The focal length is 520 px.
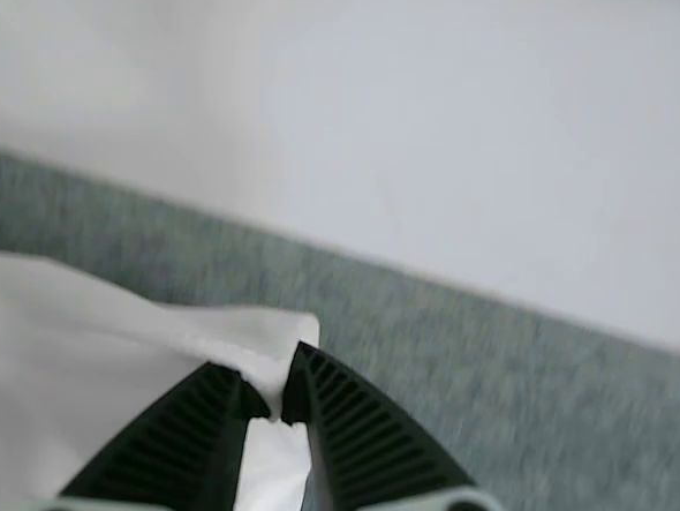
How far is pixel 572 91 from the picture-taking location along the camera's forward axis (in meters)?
0.259

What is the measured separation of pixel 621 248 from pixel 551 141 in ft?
0.295

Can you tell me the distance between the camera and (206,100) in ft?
0.981

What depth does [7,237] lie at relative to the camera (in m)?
0.310

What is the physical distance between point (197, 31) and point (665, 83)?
0.751ft

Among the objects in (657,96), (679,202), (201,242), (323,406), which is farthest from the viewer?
(201,242)

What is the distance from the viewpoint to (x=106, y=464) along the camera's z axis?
83 mm

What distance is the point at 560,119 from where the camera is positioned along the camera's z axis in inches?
10.63

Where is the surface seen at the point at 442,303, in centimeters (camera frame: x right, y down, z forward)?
(6.9, 3.3, 35.6)

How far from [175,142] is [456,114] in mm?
170

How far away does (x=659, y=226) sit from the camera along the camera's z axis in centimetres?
30.4

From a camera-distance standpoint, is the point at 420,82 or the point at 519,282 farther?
the point at 519,282

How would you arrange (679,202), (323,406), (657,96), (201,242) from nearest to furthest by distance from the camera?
1. (323,406)
2. (657,96)
3. (679,202)
4. (201,242)

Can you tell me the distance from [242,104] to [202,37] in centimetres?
4.2

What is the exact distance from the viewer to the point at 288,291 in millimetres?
335

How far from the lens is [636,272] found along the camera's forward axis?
1.087ft

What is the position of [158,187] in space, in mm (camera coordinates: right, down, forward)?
(-122, -46, 347)

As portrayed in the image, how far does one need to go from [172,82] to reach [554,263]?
258 mm

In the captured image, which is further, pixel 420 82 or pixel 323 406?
pixel 420 82

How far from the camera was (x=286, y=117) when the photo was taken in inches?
11.76

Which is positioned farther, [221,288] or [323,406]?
[221,288]

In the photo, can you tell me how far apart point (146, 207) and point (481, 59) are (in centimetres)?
22.3

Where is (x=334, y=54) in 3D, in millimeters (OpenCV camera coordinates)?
(-3, -103, 266)
